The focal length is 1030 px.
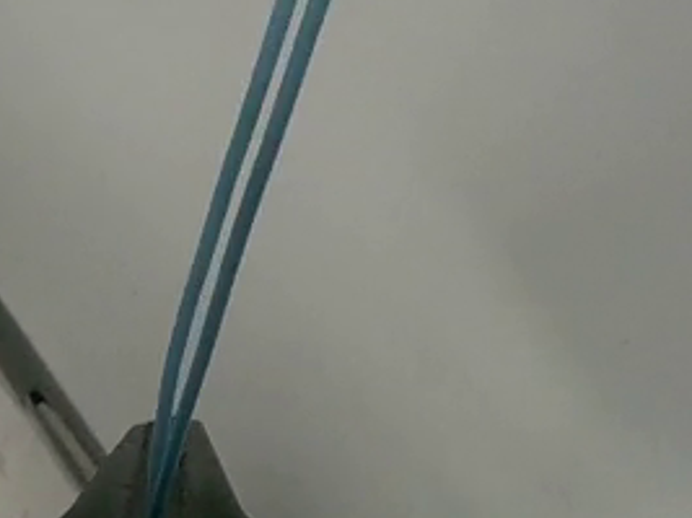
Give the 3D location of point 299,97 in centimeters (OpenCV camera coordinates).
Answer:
(-1.3, -4.2, 27.0)

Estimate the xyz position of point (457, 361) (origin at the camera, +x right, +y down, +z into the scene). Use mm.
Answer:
(25, 24, 244)

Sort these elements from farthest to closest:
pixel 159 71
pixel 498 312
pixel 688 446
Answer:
pixel 159 71 > pixel 498 312 > pixel 688 446

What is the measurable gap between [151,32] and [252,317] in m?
0.090

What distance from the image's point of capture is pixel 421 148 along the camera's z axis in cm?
25.4

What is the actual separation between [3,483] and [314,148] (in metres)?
0.138

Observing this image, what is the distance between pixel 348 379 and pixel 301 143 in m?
0.062

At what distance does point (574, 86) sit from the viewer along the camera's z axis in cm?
24.0

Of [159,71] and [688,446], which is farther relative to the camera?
[159,71]

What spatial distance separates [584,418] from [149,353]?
0.390 feet

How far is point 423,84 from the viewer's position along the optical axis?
256mm

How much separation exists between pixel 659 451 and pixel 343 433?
7.3cm

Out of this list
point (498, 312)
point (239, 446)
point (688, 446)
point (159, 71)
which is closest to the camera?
point (688, 446)

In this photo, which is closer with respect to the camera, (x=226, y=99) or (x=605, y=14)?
(x=605, y=14)

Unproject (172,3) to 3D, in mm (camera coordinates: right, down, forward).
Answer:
(-50, -73, 292)

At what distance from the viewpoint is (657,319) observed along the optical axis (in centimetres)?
22.6

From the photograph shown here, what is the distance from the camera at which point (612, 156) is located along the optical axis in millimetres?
234

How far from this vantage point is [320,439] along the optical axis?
25.7cm

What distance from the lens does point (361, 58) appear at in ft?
0.866

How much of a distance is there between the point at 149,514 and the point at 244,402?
16.4 cm

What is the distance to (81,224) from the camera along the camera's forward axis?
298 mm

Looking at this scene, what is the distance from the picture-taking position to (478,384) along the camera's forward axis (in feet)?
0.791

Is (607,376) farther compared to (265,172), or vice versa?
(265,172)
